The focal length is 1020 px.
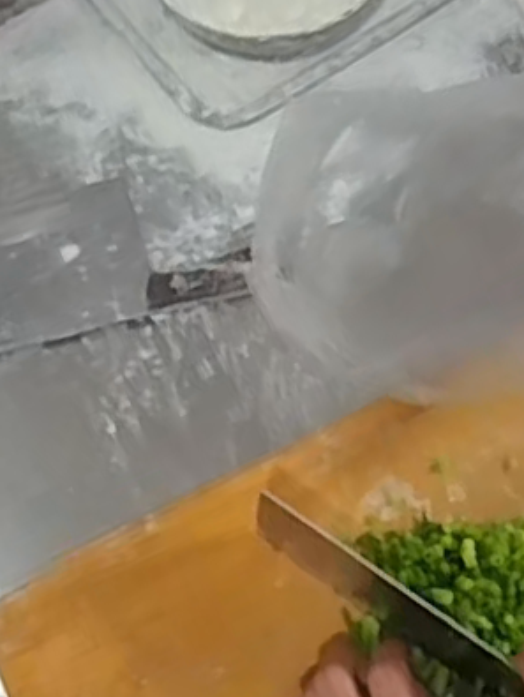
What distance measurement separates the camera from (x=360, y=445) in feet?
2.119

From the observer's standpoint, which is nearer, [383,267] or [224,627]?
[224,627]

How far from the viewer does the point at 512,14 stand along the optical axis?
764 mm

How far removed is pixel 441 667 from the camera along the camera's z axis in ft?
1.838

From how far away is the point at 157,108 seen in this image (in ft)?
2.378

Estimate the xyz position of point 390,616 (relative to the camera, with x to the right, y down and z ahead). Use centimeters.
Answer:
(7.4, 15.5, 58.4)

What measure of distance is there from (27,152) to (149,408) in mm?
201

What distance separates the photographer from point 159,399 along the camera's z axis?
66.7 centimetres

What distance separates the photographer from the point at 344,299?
676 mm

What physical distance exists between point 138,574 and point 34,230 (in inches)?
9.69

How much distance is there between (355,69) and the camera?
73.4cm

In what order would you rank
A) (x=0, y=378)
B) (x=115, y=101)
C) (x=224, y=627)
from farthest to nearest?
(x=115, y=101)
(x=0, y=378)
(x=224, y=627)

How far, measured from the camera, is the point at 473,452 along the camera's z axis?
2.100 ft

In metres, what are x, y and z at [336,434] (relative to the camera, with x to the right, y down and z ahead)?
(0.047, 0.055, 0.648)

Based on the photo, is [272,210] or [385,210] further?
[385,210]

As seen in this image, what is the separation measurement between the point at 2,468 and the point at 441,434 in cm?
27.9

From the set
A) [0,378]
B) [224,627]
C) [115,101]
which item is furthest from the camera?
[115,101]

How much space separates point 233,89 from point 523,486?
0.340 meters

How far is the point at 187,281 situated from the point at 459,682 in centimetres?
29.8

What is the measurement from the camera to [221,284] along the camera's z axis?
0.675 meters

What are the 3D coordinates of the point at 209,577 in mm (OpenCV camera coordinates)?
(-31, 136, 601)

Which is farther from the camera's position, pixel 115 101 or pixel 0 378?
pixel 115 101

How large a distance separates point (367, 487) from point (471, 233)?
197 mm
